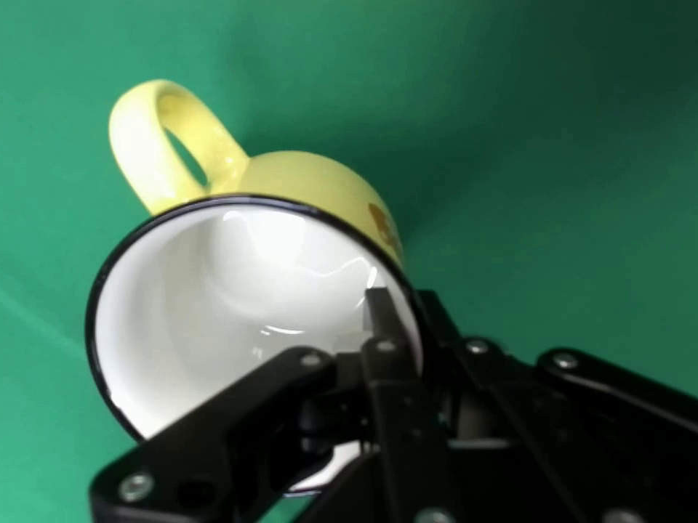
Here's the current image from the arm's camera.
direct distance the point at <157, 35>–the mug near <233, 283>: 4.3 inches
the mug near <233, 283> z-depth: 7.9 inches
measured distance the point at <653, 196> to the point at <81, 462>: 13.2 inches
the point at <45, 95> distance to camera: 8.9 inches
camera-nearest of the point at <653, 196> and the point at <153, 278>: the point at <153, 278>
